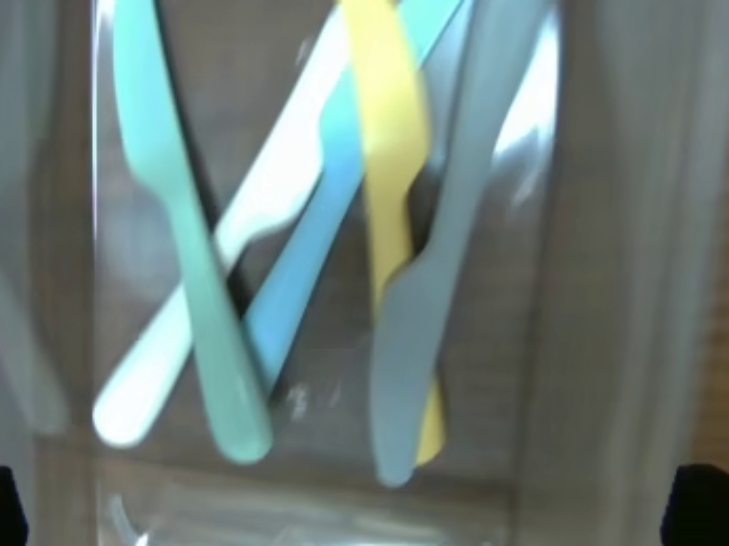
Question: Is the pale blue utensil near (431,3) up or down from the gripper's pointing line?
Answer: up

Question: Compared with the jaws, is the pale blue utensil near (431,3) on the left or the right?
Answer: right

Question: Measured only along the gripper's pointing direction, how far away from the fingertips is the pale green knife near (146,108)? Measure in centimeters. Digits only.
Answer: 16.2

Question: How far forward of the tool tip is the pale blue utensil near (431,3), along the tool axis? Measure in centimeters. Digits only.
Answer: 15.9

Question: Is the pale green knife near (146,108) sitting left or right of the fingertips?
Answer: left

